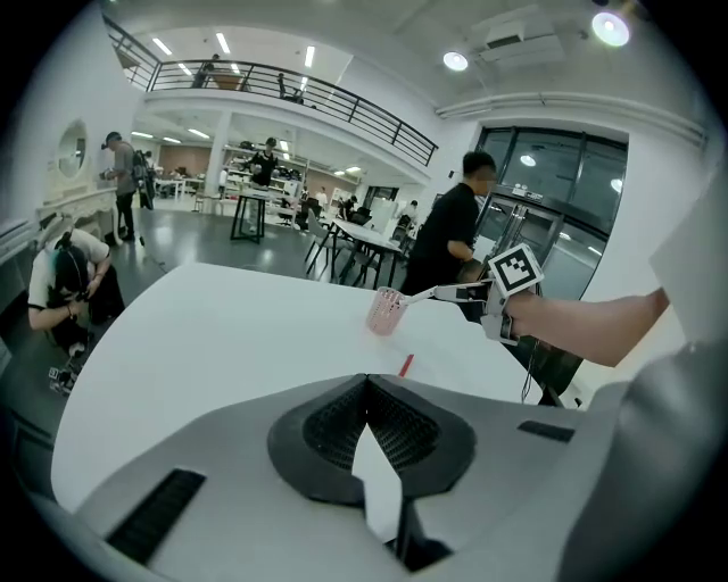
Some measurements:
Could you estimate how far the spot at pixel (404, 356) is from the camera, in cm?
Approximately 39.8 cm.
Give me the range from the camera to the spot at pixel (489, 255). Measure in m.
Close to 3.209 m.
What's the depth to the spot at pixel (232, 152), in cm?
It's about 266.2 cm away.
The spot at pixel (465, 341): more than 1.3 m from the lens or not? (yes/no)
No.
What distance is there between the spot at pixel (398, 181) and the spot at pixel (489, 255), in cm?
About 385.5 cm.
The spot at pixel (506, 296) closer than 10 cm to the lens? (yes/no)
No.
